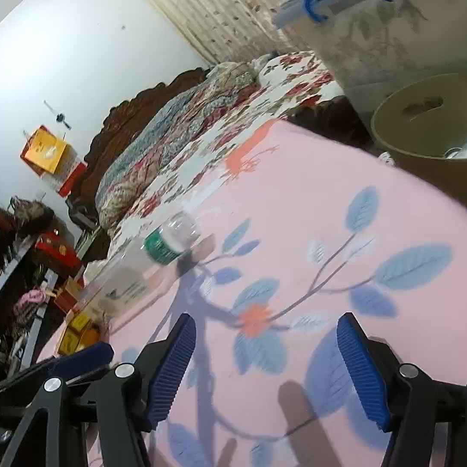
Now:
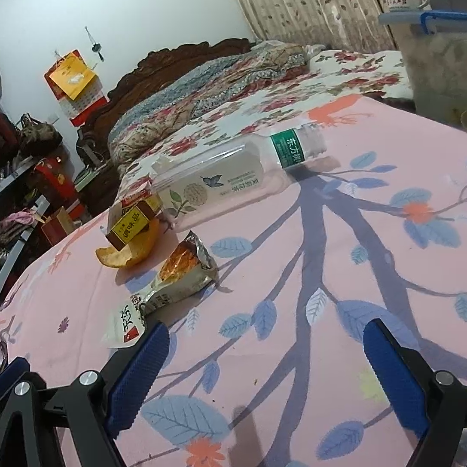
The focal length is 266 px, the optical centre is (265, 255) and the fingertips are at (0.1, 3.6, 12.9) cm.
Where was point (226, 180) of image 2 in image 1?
[122, 292]
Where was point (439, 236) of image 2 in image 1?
[264, 357]
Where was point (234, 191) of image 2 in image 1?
[132, 299]
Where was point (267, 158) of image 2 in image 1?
[144, 267]
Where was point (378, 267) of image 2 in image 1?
[201, 396]
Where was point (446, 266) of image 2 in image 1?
[258, 401]
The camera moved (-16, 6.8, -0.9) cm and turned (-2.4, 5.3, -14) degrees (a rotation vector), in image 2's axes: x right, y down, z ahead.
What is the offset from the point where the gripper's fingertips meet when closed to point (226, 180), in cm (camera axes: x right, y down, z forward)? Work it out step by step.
Same point in image 1: (122, 292)
Lens distortion: too large to triangulate
Depth: about 27.6 cm
Right of the camera: about -4.2 cm
Down from the camera: about -8.0 cm
From the fingertips = (right, down, depth) - fingertips = (-4.2, -8.0, 27.6) - (0.1, 3.6, 12.9) = (-4.3, -11.6, 14.7) cm
Between the fingers? no
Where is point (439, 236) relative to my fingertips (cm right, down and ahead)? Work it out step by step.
Same point in image 1: (264, 357)
Lens distortion: too large to triangulate
Depth: about 16.7 cm
Right of the camera: about 12.9 cm
Down from the camera: about -1.4 cm
From the fingertips = (right, down, depth) - fingertips = (12.9, -1.4, 16.7) - (0.1, 3.6, 12.9) = (12.8, -5.0, 3.8) cm
Between the fingers? no
